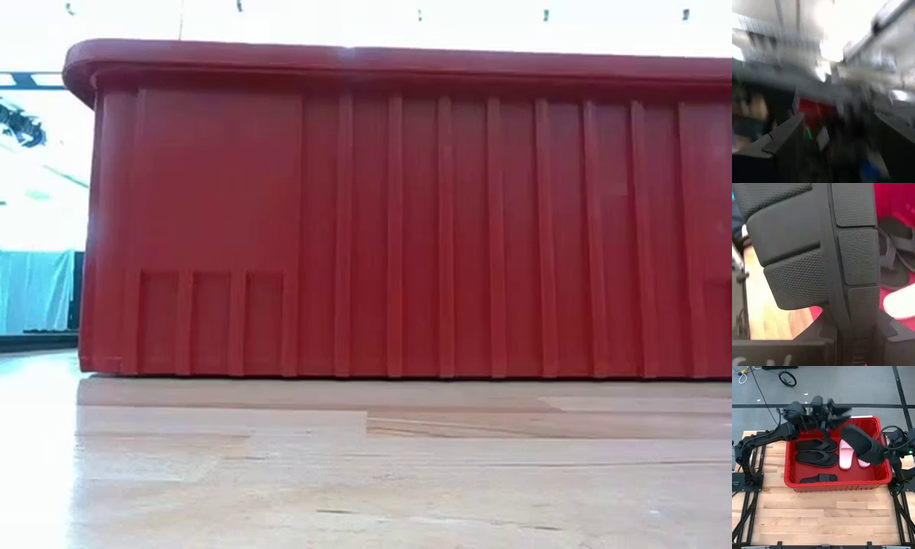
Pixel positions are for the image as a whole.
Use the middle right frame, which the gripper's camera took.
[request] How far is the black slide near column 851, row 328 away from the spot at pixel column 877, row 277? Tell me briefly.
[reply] Looks like 2.7 centimetres.
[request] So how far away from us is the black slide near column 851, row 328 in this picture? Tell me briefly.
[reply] Its depth is about 7.7 centimetres.
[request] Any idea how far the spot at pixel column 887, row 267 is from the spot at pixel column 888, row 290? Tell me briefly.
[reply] Around 7.1 centimetres.
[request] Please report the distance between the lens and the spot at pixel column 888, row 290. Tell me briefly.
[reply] Around 50.2 centimetres.
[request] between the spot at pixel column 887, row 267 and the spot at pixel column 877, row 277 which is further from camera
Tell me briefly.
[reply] It would be the spot at pixel column 887, row 267.
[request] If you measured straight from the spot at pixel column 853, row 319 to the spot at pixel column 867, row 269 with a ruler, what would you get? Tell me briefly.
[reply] Straight line: 2.4 centimetres.
